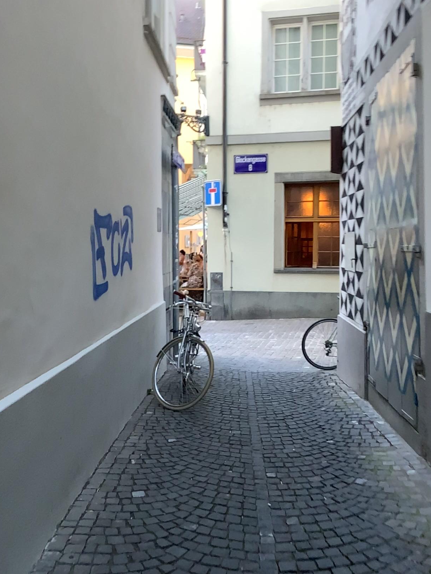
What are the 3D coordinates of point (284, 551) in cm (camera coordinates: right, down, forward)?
(32, 122, 261)

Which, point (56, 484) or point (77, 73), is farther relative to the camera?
point (77, 73)

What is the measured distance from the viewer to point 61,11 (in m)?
2.92

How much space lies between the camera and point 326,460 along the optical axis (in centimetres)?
373

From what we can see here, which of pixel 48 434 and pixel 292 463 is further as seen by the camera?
pixel 292 463

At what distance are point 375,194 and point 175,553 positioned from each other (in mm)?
3513

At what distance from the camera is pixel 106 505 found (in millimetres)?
2966

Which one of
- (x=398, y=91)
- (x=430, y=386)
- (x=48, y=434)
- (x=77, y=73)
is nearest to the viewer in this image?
(x=48, y=434)

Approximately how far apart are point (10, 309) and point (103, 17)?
8.32 feet

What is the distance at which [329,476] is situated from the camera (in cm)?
346

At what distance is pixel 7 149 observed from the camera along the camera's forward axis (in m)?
2.23

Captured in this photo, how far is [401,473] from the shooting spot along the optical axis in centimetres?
342

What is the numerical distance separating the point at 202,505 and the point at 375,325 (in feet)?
8.34

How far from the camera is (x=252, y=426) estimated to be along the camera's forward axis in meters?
4.52

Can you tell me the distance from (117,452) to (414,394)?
2.02 meters

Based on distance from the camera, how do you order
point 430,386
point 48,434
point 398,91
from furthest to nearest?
point 398,91, point 430,386, point 48,434

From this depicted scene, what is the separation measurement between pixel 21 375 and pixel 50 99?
1.34 m

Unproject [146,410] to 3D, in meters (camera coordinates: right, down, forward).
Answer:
(-0.60, 1.07, 4.89)

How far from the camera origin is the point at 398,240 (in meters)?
4.17

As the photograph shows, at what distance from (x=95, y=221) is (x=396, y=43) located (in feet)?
8.18

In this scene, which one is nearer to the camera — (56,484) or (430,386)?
(56,484)

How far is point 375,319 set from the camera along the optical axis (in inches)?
194

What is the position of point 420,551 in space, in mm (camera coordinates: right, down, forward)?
(930, 1201, 2555)
